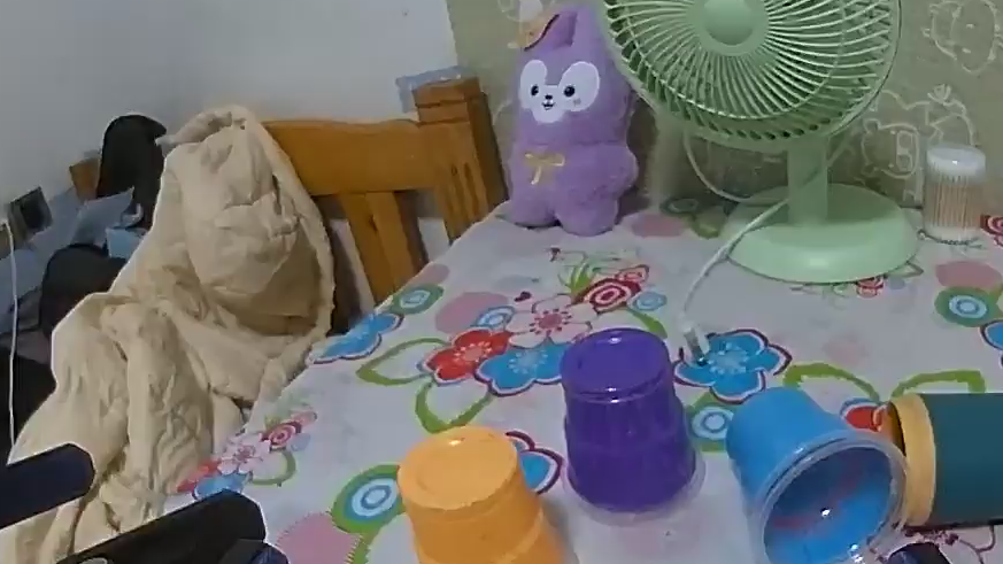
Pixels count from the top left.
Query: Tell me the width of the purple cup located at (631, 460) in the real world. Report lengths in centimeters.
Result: approx. 6 centimeters
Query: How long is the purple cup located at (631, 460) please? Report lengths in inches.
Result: approx. 4 inches
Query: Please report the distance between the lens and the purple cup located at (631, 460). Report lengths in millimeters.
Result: approx. 337 millimeters
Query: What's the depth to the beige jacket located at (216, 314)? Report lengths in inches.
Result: approx. 32 inches
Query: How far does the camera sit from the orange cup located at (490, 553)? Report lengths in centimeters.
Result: approx. 28 centimeters
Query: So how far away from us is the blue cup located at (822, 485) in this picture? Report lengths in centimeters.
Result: approx. 33 centimeters
